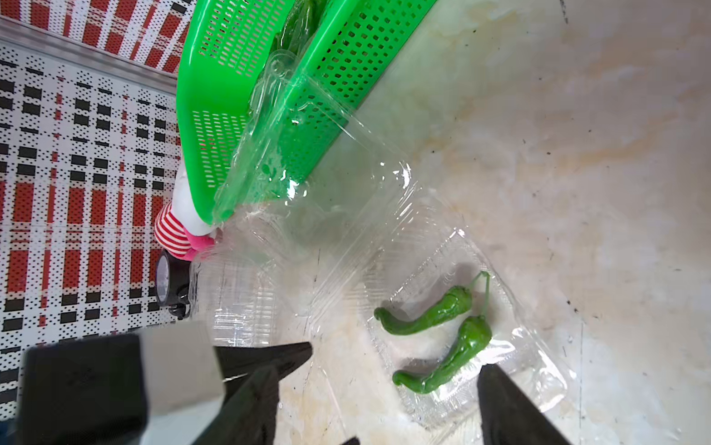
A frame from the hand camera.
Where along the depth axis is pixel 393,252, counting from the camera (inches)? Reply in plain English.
In this image, the depth of pixel 393,252 is roughly 11.1 inches.
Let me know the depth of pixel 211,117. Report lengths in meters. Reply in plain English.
The camera is separated from pixel 211,117 by 0.442 meters.
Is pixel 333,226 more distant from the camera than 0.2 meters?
Yep
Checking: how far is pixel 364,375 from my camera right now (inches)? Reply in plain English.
The depth of pixel 364,375 is 11.8 inches.
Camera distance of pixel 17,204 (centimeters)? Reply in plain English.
From the viewpoint of this photo, pixel 17,204 is 59.0 centimeters away.
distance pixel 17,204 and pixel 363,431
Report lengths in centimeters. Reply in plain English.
Measured point to point, pixel 17,204 and pixel 363,431 are 72.2 centimeters apart.
